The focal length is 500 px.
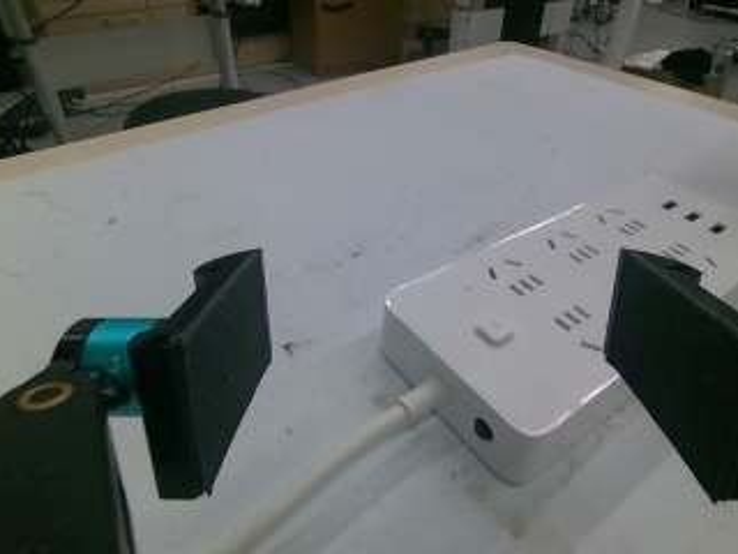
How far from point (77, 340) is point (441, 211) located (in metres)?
0.264

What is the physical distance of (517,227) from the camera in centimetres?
30.9

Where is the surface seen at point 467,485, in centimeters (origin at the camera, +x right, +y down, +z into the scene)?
(3.5, 7.5, 17.8)

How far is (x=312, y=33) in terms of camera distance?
2417 mm

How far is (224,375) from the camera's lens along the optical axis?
8.4 centimetres

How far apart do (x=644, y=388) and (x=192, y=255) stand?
24.2 centimetres

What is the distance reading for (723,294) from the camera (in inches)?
8.60

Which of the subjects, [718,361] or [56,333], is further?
[56,333]

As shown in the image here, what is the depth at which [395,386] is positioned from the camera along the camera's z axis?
0.696 ft

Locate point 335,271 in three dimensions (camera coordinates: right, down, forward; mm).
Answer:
(-18, -3, 272)

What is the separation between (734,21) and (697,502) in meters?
4.402

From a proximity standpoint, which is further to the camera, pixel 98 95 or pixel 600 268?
pixel 98 95

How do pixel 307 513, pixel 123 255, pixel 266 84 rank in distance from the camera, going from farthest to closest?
pixel 266 84, pixel 123 255, pixel 307 513

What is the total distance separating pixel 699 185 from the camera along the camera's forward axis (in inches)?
14.09

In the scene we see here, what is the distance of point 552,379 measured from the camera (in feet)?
0.585

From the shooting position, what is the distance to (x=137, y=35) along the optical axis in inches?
62.37

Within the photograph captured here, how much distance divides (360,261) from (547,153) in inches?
8.13

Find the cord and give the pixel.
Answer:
(344,455)
